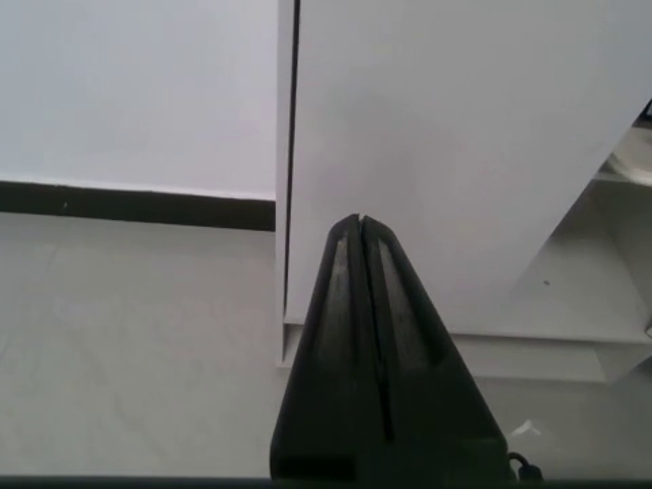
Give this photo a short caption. Black gripper facing a white cabinet
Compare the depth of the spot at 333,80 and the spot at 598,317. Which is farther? the spot at 598,317
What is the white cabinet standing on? The white cabinet is standing on the pale, shiny floor.
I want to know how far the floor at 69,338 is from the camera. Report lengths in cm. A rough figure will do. ~49 cm
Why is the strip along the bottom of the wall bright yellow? It's not yellow; it's dark, nearly black.
